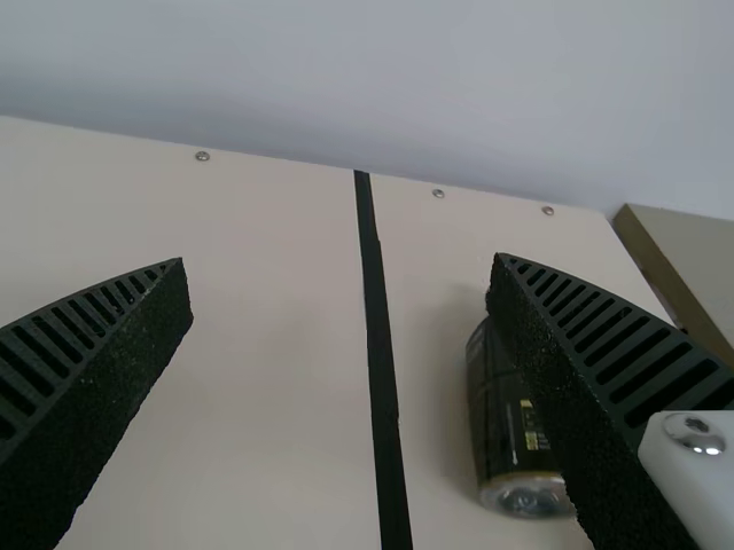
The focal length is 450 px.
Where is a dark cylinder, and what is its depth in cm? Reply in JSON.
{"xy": [505, 424], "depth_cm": 25.8}
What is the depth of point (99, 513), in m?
0.236
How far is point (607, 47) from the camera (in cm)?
46.6
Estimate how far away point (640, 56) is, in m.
0.473
